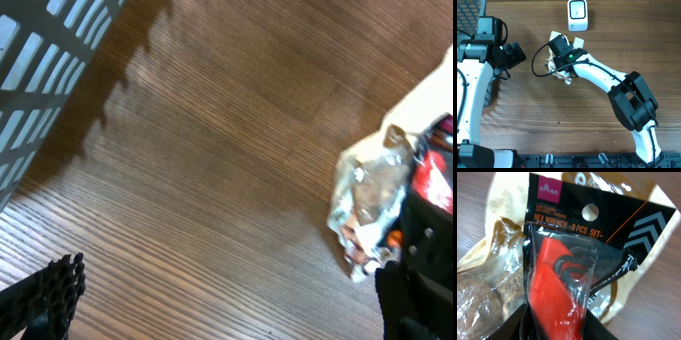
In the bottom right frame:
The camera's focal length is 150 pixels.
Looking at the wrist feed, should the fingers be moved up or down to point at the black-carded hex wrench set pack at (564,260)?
Up.
